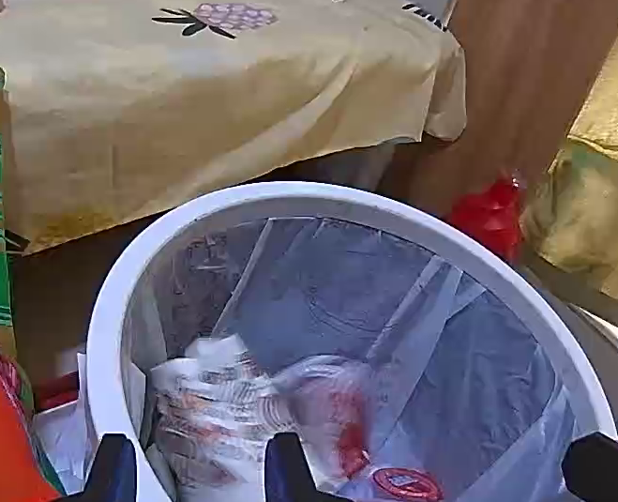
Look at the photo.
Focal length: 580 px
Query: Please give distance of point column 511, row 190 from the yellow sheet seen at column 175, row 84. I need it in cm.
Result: 64.8
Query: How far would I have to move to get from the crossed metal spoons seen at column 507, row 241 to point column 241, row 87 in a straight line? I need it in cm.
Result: No crossed metal spoons in view
